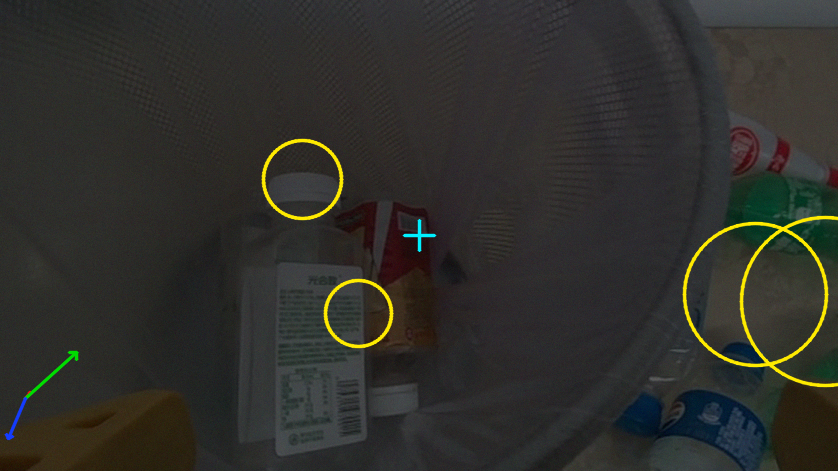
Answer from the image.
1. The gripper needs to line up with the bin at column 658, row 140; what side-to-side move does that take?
right 58mm
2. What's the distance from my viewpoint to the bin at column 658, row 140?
~185mm
